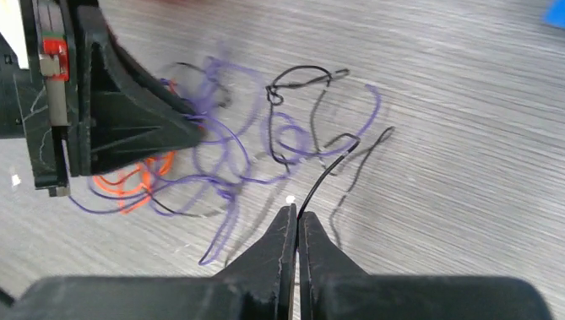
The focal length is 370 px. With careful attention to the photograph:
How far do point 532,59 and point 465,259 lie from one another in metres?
0.12

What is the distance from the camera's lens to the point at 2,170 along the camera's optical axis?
0.36m

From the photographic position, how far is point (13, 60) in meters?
0.17

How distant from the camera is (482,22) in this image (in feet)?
0.71

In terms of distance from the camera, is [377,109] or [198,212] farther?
[198,212]

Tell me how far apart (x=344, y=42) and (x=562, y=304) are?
20.4 centimetres

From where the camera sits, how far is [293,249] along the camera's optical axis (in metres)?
0.10

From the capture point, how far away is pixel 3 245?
0.36 meters

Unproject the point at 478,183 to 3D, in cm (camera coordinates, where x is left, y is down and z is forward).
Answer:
(-11.7, 1.4, 20.9)

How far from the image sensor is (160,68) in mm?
302

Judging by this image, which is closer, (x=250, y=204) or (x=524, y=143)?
(x=524, y=143)

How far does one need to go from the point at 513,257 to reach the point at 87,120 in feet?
0.80

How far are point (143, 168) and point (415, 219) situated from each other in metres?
0.21

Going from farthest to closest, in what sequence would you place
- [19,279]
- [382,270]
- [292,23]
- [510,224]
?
[19,279] → [292,23] → [382,270] → [510,224]

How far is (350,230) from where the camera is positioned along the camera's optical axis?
0.24 meters

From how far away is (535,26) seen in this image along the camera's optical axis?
0.671 feet

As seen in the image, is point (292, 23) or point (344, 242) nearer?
point (344, 242)

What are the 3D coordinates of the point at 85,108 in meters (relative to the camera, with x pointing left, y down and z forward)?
(0.096, -0.025, 0.185)

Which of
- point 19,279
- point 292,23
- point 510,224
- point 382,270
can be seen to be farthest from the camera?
point 19,279

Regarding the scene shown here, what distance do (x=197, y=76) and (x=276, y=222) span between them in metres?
0.20

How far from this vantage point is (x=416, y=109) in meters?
0.23

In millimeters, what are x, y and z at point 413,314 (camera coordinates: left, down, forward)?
(-12, 14, 31)

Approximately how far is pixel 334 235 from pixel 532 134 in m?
0.13
